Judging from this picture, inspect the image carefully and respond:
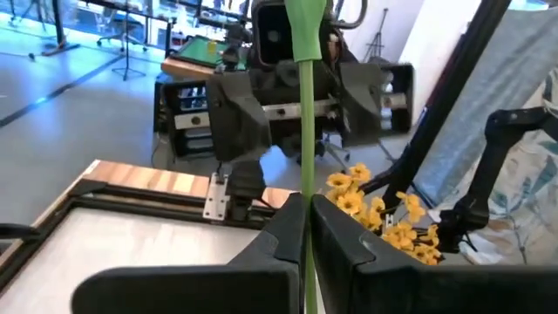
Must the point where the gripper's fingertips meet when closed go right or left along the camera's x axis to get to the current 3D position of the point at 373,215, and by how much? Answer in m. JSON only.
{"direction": "right", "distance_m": 0.124}

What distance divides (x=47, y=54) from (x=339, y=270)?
4.840 meters

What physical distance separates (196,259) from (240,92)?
0.501 metres

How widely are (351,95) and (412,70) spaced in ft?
0.194

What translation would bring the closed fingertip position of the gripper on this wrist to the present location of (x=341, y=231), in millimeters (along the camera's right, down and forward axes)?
(6, 0, -35)

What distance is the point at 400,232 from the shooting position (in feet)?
1.330

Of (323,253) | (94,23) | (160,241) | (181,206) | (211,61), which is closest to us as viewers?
(323,253)

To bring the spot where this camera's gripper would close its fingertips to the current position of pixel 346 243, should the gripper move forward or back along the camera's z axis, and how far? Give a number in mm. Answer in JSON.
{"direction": "back", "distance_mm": 42}

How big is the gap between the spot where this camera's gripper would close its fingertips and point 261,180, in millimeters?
531

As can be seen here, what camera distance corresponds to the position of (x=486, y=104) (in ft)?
7.755

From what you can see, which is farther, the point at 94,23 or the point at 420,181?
the point at 94,23

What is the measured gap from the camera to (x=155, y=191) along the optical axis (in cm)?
71.3

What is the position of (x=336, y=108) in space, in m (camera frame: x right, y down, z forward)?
(0.041, -0.038, 0.210)

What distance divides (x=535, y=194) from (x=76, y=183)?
2.508 meters

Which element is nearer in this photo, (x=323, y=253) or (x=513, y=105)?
(x=323, y=253)

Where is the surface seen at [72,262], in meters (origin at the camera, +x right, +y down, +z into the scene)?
(-0.385, 0.190, 0.515)

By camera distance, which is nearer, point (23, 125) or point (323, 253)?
point (323, 253)

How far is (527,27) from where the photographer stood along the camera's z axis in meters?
2.145

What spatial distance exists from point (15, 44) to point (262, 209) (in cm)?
461.4

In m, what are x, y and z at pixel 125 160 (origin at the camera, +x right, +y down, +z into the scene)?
(-1.228, 0.008, 2.201)

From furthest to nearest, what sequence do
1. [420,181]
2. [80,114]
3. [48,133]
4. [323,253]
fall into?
1. [420,181]
2. [80,114]
3. [48,133]
4. [323,253]

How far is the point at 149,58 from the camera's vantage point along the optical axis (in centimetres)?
437.6

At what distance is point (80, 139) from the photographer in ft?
7.511

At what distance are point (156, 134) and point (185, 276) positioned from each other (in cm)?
287.1

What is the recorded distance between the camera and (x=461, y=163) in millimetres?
2498

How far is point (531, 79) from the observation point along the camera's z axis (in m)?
2.036

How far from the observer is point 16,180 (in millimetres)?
1750
